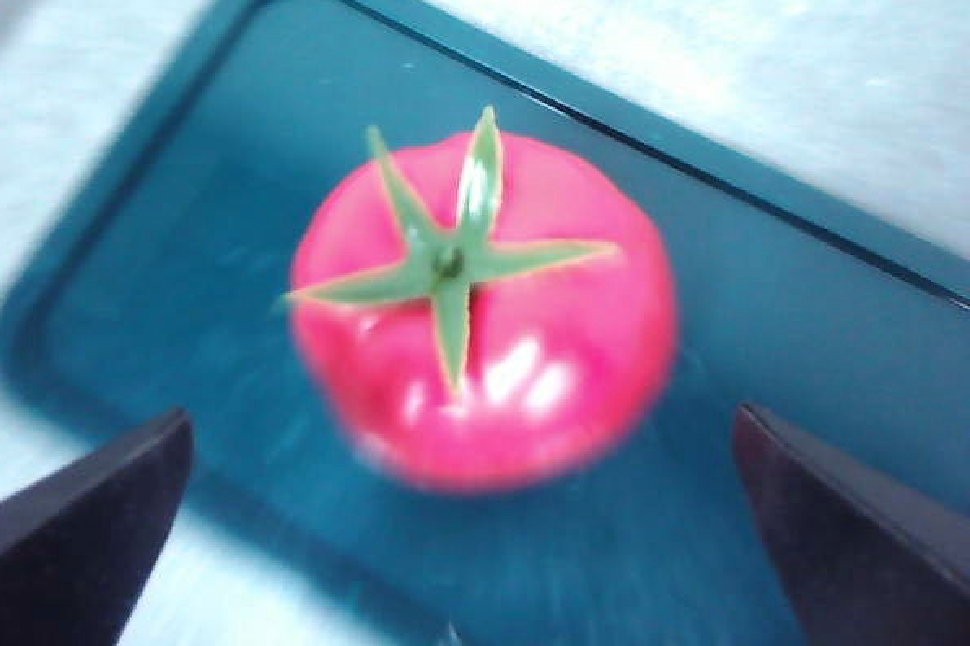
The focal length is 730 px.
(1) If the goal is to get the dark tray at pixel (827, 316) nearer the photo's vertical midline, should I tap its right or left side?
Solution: Right
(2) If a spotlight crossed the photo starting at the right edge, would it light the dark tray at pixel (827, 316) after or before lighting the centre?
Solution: Before
